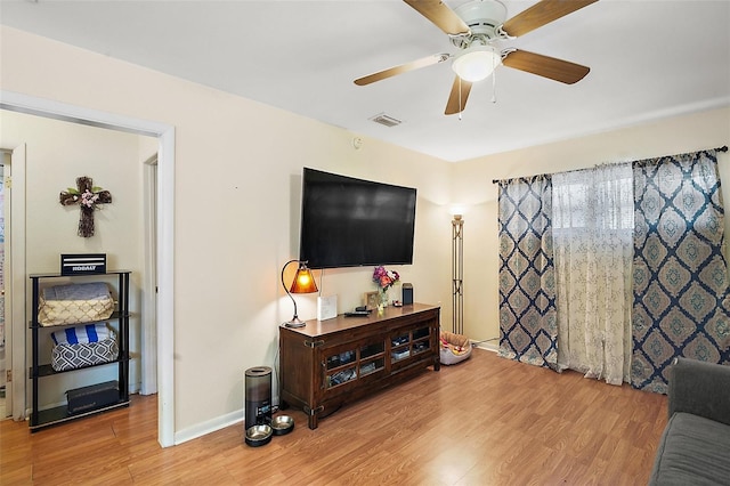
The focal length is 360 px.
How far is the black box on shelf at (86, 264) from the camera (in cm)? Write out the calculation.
Edges: (60, 265), (106, 264)
True size ≈ 36.0 cm
Size in the image = √((106 − 60)² + (265 − 264)²) = 46 px
Distance from the camera = focal length × true size ÷ size in the image = 360 × 36.0 ÷ 46 = 281.7 cm
